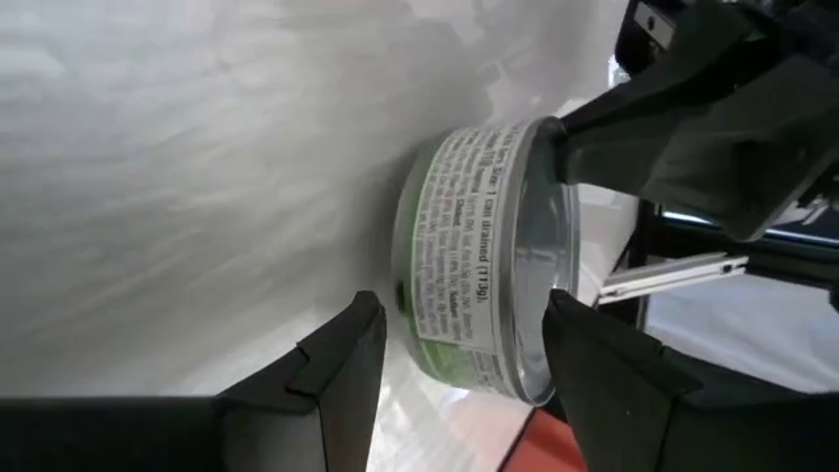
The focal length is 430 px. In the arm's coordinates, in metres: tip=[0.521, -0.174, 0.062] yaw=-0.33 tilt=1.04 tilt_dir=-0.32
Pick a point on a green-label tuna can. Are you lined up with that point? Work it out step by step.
Green-label tuna can: at (488, 220)
Where the gripper would land if lowered straight down: (462, 314)
Error right in the picture: about 0.008 m
Error up in the picture: about 0.023 m
Picture right, in the arm's axes = (cos(yaw), sin(yaw)) = (cos(-0.33), sin(-0.33)) = (0.946, -0.324)
Picture up, in the arm's axes = (-sin(yaw), cos(yaw)) = (0.324, 0.946)
Move = error right * picture right + error up * picture up = 0.008 * (0.946, -0.324) + 0.023 * (0.324, 0.946) = (0.015, 0.019) m
New position = tip + move = (0.521, -0.174) + (0.015, 0.019) = (0.536, -0.155) m
Distance to move = sqrt(0.015^2 + 0.019^2) = 0.024 m
Lined up (within 0.02 m)? 0.024 >= 0.02, so no
